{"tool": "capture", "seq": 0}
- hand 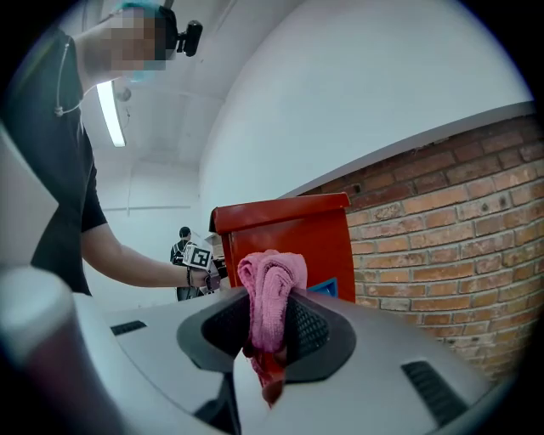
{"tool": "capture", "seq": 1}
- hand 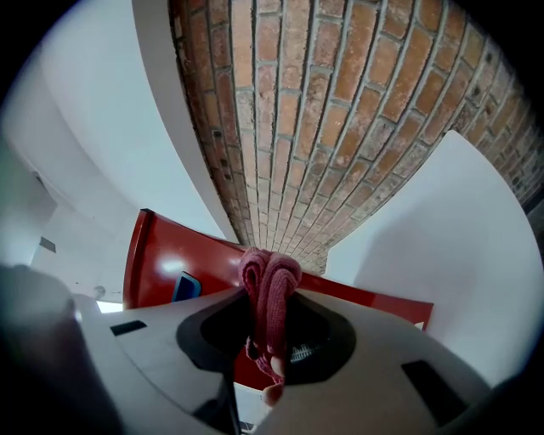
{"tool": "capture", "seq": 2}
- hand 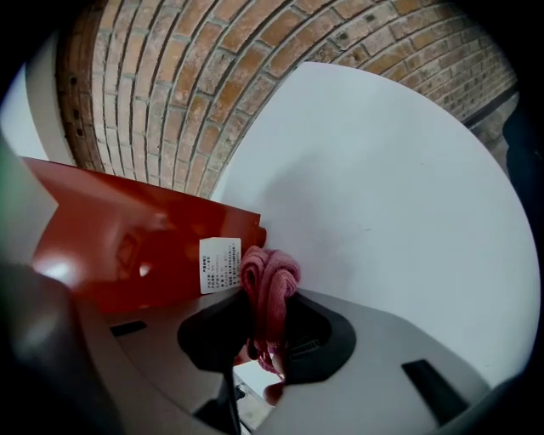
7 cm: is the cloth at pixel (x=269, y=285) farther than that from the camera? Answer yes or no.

yes

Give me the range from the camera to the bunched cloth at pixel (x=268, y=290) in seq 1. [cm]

9.0 cm

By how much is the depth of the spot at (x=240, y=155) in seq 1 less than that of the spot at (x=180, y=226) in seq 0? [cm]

167.8 cm

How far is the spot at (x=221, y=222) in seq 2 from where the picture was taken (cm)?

11.6 cm

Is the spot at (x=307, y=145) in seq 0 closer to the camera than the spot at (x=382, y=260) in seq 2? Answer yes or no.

no

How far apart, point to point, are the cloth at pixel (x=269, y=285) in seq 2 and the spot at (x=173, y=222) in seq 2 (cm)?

9.0 cm

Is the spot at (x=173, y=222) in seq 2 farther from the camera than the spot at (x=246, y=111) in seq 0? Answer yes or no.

no

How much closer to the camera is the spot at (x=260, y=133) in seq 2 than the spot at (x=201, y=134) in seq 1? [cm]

12.6 cm

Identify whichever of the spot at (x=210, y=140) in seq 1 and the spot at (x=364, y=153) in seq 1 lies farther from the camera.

the spot at (x=210, y=140) in seq 1

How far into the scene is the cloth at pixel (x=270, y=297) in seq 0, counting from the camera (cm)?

8.6 cm

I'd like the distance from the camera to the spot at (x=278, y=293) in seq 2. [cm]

8.2 cm

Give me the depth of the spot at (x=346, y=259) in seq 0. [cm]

17.5 cm

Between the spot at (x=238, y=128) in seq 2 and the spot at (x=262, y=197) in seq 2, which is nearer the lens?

the spot at (x=262, y=197) in seq 2

